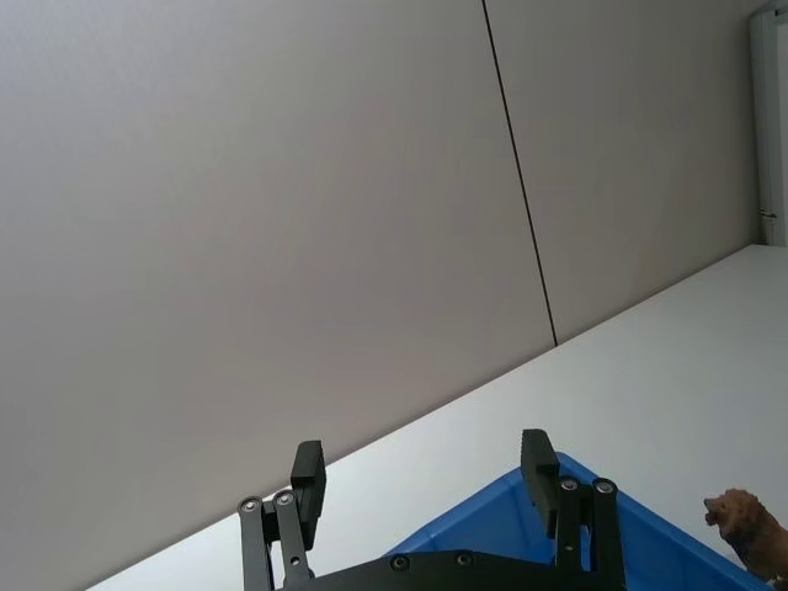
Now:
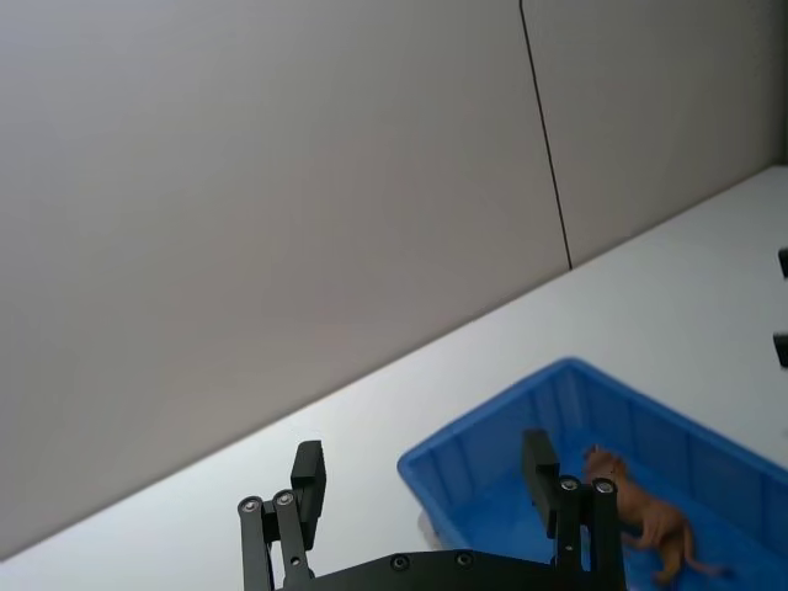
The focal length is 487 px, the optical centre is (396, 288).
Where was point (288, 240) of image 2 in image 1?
[268, 314]
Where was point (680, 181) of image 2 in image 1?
[662, 258]
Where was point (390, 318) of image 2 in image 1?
[372, 394]
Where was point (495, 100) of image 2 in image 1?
[480, 179]
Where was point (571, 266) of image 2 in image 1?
[557, 342]
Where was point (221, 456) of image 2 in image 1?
[184, 544]
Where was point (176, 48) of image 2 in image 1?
[165, 125]
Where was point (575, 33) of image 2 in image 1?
[557, 118]
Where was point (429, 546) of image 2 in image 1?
out of view
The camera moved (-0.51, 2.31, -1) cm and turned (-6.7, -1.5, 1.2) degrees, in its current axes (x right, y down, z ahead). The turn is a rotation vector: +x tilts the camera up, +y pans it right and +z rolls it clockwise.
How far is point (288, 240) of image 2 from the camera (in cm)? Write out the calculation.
Same point in image 1: (268, 314)
Lens distortion: small
With the camera's turn undone = (268, 314) rotated by (6.7, 1.5, -1.2) degrees = (281, 260)
Parallax in y = 260 - 240 = 20 px
Pixels from centre = 260 - 288 = -28 px
Depth = (focal length * move down - pixels from centre * move ahead) / parallax = (487 * 2.31 - (-28) * (-1)) / 20 = (1124.97 - 28) / 20 = 1096.97 / 20 = 54.8 cm
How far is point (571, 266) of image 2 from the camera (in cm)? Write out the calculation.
Same point in image 1: (557, 342)
Lens distortion: small
With the camera's turn undone = (557, 342) rotated by (6.7, 1.5, -1.2) degrees = (571, 282)
Parallax in y = 282 - 266 = 16 px
Pixels from centre = 282 - 288 = -6 px
Depth = (focal length * move down - pixels from centre * move ahead) / parallax = (487 * 2.31 - (-6) * (-1)) / 16 = (1124.97 - 6) / 16 = 1118.97 / 16 = 69.9 cm
